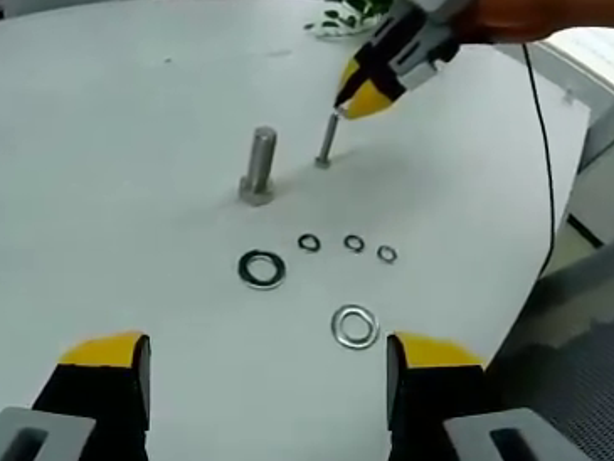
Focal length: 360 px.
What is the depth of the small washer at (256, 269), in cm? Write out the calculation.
Actual size ≈ 3.6 cm
Endpoints: (238, 269), (285, 269)
Apparent size = 285 - 238 = 47 px
Distance = focal length * actual size / apparent size = 360 * 3.6 / 47 = 27.6 cm
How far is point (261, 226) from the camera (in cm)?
29.9
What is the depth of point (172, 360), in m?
0.195
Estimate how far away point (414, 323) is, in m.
0.238
